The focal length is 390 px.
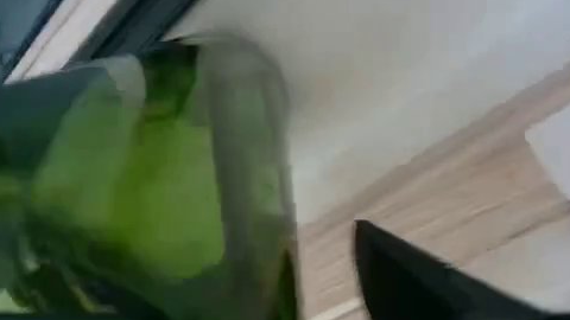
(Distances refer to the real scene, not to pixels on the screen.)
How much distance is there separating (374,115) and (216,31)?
0.083 meters

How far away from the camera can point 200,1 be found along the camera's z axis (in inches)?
6.87

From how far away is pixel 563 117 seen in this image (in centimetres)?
17.0

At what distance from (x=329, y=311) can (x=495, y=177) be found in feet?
0.403

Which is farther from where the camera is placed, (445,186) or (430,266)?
(445,186)

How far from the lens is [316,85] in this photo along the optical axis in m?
0.182

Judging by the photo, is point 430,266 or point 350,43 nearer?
point 430,266

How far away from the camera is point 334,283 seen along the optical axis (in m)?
0.225

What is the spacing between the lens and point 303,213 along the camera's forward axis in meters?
0.210

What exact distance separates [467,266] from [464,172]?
5.6 centimetres

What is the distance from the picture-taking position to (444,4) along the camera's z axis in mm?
161

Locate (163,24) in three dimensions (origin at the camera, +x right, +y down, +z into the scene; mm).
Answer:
(-54, -60, 171)

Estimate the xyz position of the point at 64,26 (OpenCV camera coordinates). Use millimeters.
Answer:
(-108, -66, 189)

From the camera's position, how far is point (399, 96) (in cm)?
17.8

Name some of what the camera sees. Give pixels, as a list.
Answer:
- glass wall [244,194]

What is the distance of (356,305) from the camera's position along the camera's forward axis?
0.228 meters

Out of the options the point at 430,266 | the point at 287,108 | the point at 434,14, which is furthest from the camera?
the point at 287,108
